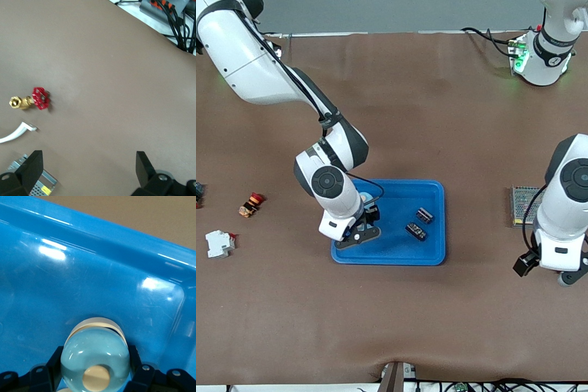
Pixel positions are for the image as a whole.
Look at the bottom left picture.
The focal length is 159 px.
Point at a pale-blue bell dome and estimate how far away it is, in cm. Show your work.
Location: (94, 348)
Edge pixels: (61, 354), (129, 354)
Size in the image = 129 - 61 = 68 px
Physical size ≈ 5.3 cm
Distance from the camera = focal length · physical size / size in the image = 159 · 5.3 / 68 = 12.4 cm
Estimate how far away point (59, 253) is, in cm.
15.6
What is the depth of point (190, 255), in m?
0.115
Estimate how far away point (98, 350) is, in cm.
11.5
